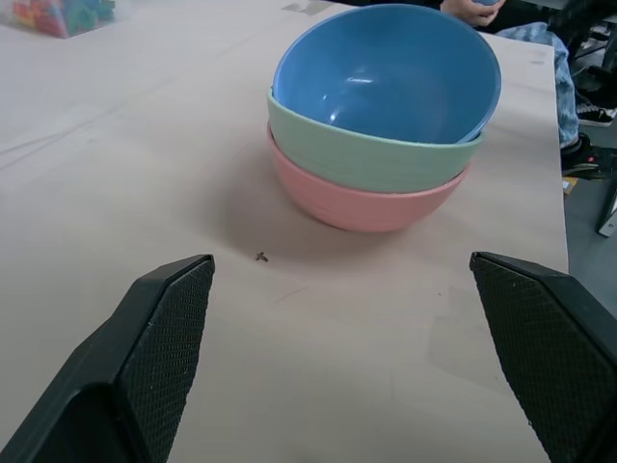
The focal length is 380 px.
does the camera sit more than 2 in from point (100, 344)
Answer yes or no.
Yes.
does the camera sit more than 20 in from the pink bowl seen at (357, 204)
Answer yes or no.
No.
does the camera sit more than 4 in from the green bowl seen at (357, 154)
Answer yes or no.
Yes.
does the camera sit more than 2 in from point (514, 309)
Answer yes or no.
Yes.
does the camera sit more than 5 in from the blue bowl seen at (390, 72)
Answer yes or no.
Yes.
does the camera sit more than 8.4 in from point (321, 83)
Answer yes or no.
Yes.
